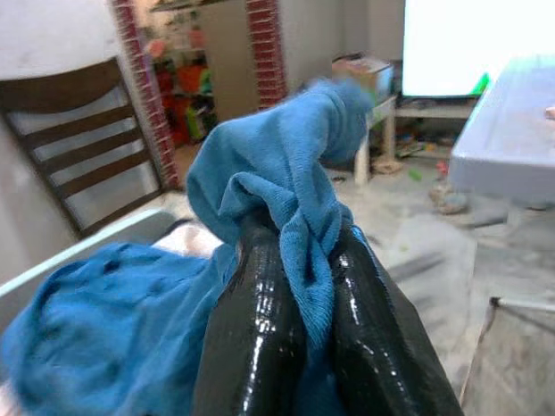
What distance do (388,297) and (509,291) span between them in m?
1.235

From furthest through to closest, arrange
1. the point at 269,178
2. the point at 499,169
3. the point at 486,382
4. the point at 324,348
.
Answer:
the point at 486,382
the point at 499,169
the point at 269,178
the point at 324,348

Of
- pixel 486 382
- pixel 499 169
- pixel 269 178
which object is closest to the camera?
pixel 269 178

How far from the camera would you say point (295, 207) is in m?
0.076

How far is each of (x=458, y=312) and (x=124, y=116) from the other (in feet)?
3.684

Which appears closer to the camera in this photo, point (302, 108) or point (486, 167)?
point (302, 108)

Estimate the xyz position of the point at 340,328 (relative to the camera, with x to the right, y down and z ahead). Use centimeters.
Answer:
(1.0, 2.0, 6.0)

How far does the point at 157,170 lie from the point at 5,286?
0.777 metres

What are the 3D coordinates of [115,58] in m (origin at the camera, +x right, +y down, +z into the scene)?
(-0.443, -0.409, 0.978)

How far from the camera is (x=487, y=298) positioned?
1.061 metres

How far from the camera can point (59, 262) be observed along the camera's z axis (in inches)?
18.12

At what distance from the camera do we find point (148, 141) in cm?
113.4

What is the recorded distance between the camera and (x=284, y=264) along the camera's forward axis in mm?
66

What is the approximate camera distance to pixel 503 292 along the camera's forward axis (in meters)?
1.071

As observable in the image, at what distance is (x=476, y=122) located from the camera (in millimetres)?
524

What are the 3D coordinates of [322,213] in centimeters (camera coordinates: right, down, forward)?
(0.9, 0.1, 7.6)

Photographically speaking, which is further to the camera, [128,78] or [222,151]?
[128,78]

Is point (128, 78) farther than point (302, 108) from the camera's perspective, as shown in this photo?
Yes

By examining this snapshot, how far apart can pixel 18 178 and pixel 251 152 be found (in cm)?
106.3

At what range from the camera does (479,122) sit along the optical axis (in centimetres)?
52.1

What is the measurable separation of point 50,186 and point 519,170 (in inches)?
40.80

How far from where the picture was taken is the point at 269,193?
0.079 m

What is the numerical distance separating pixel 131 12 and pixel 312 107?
3.714 feet
